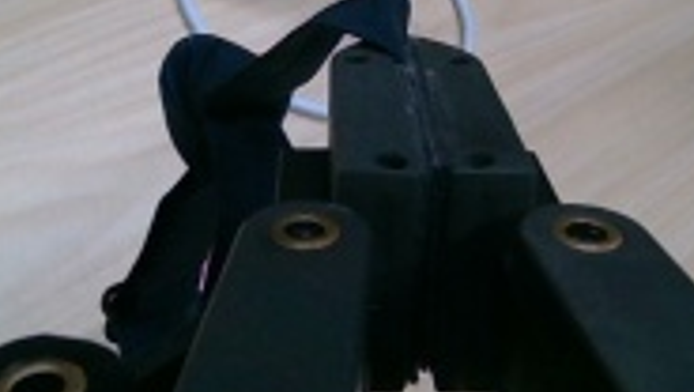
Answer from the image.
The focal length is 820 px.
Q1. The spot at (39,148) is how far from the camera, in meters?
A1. I'd say 0.277 m.

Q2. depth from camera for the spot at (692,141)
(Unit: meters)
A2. The camera is 0.391 m from the spot at (692,141).

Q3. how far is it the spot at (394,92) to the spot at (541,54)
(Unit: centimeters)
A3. About 30.4 cm, straight-line.

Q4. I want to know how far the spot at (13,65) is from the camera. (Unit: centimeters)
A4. 29.0 cm or so.

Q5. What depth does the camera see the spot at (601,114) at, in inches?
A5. About 14.9 in from the camera.

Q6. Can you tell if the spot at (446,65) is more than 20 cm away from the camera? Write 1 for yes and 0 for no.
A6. 0

